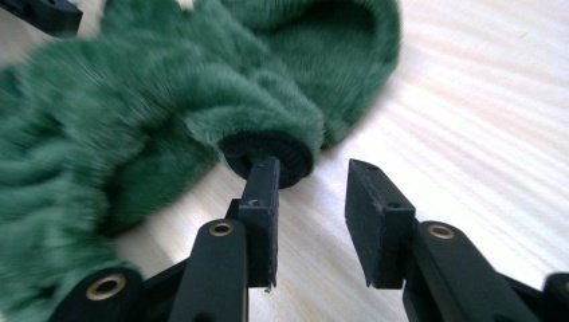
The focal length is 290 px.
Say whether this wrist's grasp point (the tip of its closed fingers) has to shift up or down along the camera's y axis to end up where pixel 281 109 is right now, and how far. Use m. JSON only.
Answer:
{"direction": "up", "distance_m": 0.026}

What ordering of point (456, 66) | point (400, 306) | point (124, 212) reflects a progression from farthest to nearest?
point (456, 66) → point (124, 212) → point (400, 306)

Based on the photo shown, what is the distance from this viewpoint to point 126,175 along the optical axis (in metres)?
0.15

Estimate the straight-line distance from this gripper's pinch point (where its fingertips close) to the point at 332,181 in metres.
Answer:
0.04

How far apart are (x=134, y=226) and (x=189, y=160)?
4.6cm

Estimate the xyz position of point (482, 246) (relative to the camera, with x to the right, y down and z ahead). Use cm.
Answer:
(9.0, 3.9, 13.2)

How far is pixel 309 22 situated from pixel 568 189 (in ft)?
0.53

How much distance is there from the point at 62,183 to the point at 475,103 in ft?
0.68

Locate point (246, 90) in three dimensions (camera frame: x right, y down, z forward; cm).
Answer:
(-1.5, -2.8, 11.5)

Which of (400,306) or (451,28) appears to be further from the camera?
(451,28)

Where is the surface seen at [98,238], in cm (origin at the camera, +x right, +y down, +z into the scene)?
(-8.3, 3.5, 13.0)

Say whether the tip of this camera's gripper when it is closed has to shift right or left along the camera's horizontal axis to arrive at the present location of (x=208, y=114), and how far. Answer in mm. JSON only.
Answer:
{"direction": "left", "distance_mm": 38}

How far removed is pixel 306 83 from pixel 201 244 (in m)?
0.12

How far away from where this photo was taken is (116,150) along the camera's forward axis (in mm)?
134

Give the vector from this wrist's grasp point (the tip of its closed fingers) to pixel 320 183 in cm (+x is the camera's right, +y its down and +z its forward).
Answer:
(1.0, 0.5, 4.0)

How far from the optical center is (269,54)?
6.39 inches

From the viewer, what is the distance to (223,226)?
0.225 feet

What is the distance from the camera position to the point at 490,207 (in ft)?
0.46

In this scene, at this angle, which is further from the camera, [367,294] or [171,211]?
[171,211]

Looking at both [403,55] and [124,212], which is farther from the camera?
[403,55]

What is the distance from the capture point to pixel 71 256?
11.1 cm

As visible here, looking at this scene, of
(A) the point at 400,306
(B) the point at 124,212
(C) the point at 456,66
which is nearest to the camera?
(A) the point at 400,306

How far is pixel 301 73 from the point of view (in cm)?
16.6

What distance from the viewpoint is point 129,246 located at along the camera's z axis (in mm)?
149

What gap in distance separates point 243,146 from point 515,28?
194mm

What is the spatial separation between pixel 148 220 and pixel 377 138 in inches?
5.15

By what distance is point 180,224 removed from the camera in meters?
0.15
